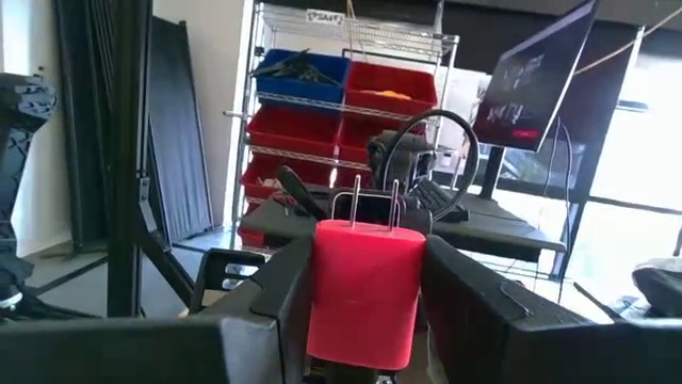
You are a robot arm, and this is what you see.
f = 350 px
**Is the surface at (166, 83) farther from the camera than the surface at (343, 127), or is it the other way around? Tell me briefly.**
I think the surface at (166, 83).

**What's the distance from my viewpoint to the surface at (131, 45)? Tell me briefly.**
Approximately 1.3 feet.

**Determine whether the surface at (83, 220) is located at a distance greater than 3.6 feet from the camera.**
Yes.

